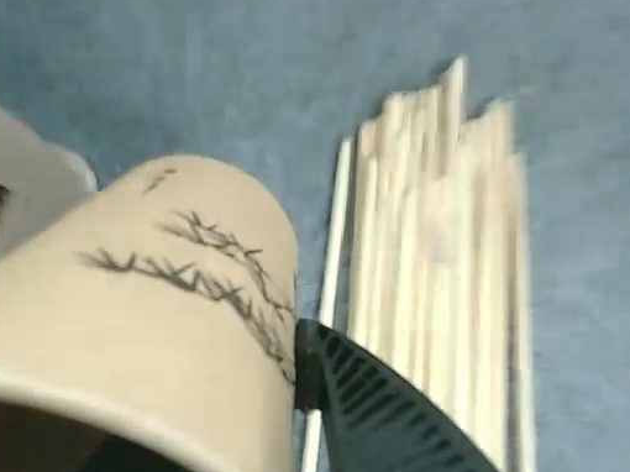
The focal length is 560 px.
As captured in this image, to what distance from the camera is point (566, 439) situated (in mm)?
230

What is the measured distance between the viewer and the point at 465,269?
0.24m

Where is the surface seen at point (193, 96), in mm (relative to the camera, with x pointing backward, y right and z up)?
(-254, -55, 63)

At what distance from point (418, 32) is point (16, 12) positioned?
18.6cm

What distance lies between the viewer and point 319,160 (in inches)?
9.83

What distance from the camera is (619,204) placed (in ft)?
0.82

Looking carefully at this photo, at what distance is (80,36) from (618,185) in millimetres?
255

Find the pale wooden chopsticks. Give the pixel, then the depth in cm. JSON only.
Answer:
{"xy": [447, 257], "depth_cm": 24.3}

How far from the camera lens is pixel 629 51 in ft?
0.86

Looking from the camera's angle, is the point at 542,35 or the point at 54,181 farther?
the point at 542,35

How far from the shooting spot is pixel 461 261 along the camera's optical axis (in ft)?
0.79

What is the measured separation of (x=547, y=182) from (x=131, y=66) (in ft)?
0.64

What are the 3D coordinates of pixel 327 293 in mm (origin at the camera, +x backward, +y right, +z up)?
(-236, 6, -24)

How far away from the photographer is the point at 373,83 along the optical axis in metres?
0.26

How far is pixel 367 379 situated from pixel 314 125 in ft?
0.54

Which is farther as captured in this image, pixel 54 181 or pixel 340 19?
pixel 340 19

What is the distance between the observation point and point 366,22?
26.2 centimetres
